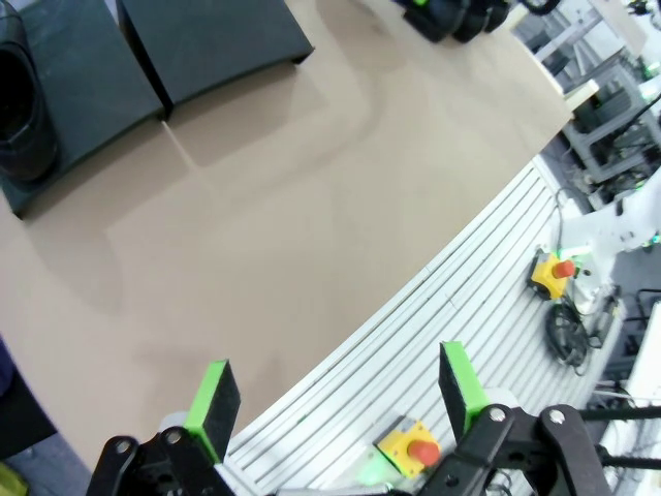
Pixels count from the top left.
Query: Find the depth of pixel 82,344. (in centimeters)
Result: 34.5
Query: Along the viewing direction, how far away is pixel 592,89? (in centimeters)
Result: 102.2
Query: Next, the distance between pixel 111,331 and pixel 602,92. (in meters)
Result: 3.304
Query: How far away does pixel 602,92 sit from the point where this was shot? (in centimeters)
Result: 221.3
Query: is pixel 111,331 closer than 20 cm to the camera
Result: no
